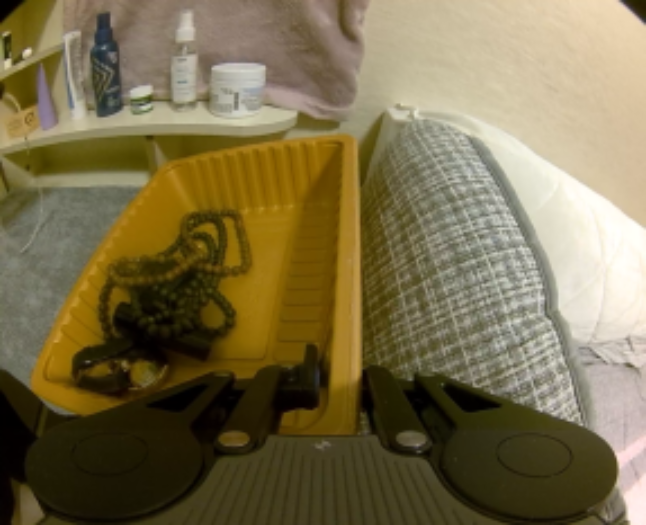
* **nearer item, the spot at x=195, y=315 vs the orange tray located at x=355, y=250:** orange tray located at x=355, y=250
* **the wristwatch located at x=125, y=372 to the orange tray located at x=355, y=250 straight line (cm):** 16.5
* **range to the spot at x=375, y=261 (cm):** 24.1
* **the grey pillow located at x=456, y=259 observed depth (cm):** 18.5
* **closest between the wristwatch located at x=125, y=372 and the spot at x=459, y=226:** wristwatch located at x=125, y=372
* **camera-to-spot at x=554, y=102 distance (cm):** 31.6
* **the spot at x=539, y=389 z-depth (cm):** 12.8
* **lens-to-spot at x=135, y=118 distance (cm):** 27.6
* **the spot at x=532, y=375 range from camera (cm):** 13.4
